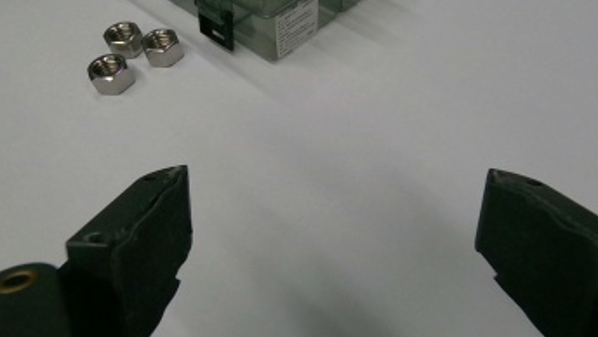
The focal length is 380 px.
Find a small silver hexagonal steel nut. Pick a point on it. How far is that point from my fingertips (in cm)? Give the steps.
Where the fingertips would meet: pixel (326, 180), depth ≈ 11.2 cm
Small silver hexagonal steel nut: pixel (108, 72), depth ≈ 21.7 cm
Forward = object depth − fingertip depth = 21.7 − 11.2 = 10.5 cm
Right of the fingertips ≈ -11.7 cm
Down from the fingertips ≈ -5.6 cm
Total distance = √(forward² + right² + down²) = √(10.5² + (-11.7)² + (-5.6)²) = 16.7 cm
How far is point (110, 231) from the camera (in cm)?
6.5
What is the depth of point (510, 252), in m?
0.082
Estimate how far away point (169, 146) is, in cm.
18.8
